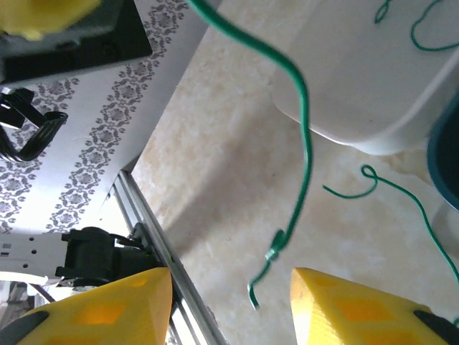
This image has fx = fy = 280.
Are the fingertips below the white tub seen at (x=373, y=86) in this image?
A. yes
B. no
A. yes
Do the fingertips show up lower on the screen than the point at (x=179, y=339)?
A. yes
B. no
B. no
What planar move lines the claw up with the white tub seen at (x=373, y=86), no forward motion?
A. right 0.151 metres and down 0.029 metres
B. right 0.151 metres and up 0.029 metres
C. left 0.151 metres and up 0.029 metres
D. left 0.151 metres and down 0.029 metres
B. right 0.151 metres and up 0.029 metres
